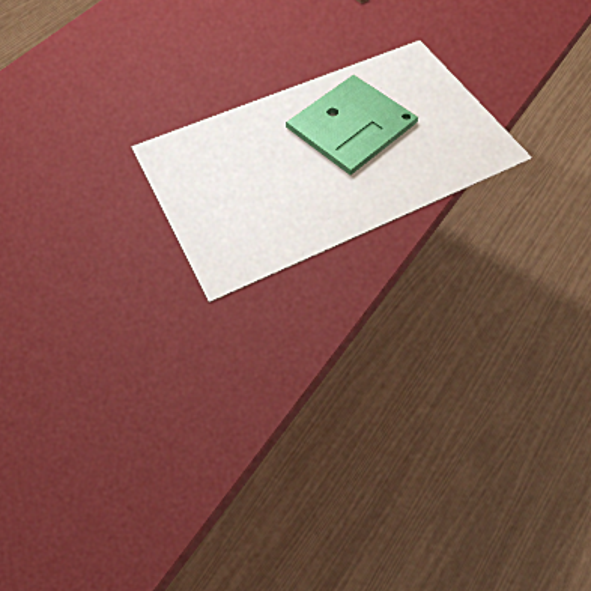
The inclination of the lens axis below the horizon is 60 deg.
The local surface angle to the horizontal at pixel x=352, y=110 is 0 deg.
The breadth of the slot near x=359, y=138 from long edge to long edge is 1.8 centimetres.
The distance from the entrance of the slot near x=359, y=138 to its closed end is 0.3 centimetres.
